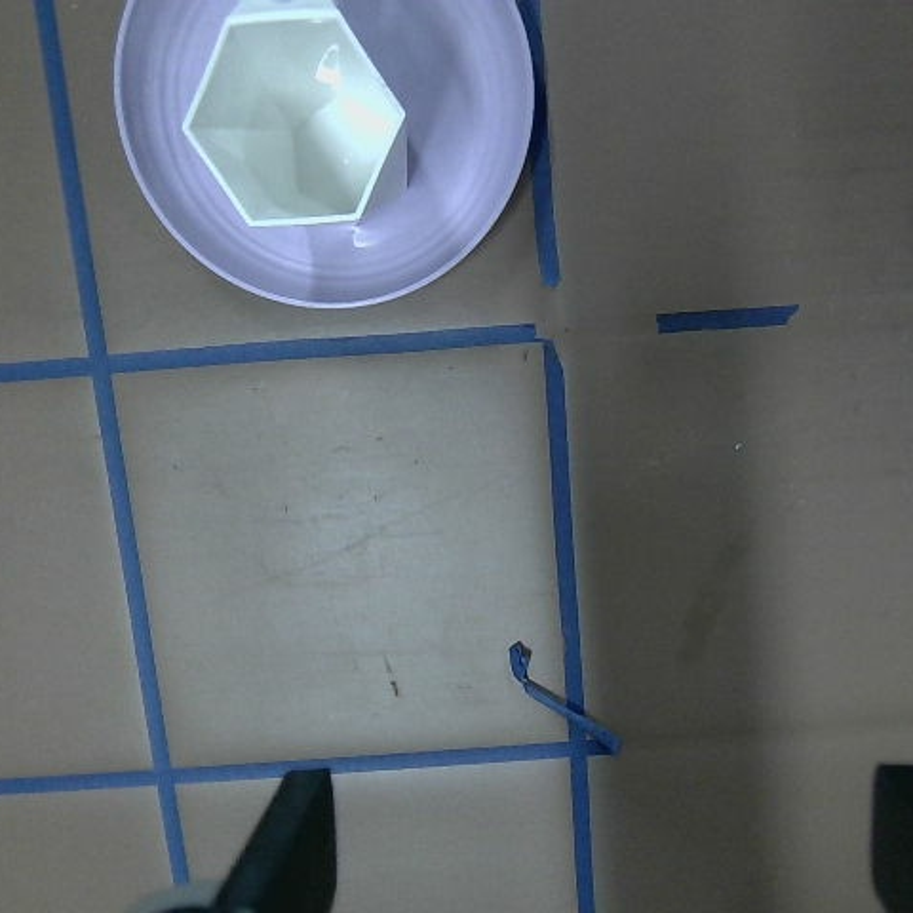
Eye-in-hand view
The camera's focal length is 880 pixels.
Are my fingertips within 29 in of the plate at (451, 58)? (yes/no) Yes.
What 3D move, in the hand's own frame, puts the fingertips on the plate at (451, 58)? Left: 2.2 in; up: 8.9 in; forward: 11.8 in.
